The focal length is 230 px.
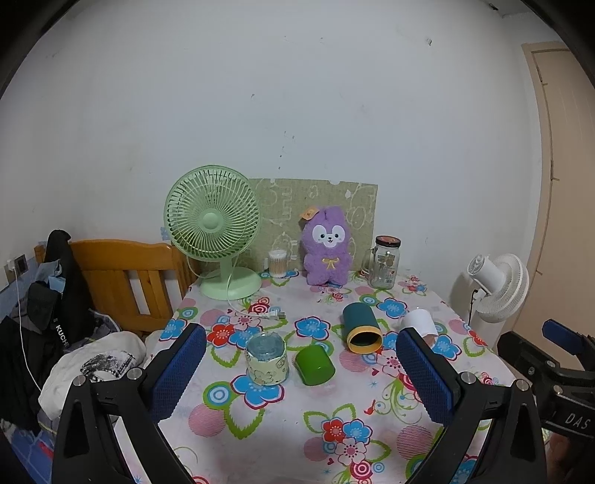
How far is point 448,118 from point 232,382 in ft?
3.247

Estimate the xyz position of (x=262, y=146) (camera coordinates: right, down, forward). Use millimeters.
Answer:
(-104, -320, 587)

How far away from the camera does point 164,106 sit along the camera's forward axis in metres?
0.491

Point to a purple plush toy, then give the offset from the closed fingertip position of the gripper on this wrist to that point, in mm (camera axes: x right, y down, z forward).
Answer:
(327,247), offset (77, -68, 482)

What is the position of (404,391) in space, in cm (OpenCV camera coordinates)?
(16.9, 21.3, 29.6)

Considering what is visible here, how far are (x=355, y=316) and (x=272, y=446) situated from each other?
27.6 cm

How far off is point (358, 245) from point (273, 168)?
13.97 inches

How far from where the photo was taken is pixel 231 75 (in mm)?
485

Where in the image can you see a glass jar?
(385, 266)

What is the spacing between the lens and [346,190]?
659 mm

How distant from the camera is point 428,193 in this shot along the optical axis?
0.677 meters

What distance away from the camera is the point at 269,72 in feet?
1.627

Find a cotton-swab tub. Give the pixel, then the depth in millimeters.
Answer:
[278, 263], 667 millimeters

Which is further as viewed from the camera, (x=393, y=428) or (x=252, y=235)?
(x=252, y=235)

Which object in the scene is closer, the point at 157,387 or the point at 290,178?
the point at 157,387

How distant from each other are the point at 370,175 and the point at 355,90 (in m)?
0.278

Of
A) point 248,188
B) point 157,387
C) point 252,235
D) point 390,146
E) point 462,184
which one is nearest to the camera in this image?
point 157,387

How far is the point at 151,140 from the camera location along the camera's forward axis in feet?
1.728

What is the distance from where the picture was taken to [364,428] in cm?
24.2

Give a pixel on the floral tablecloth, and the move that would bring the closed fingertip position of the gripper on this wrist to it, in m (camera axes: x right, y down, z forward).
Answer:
(282, 420), offset (-0.023, 0.188, 0.129)

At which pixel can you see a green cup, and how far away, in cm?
(314, 364), 31.1 cm

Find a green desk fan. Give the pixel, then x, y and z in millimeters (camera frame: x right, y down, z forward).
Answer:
[214,227], at (-174, -66, 440)

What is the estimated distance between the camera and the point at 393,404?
27.6cm
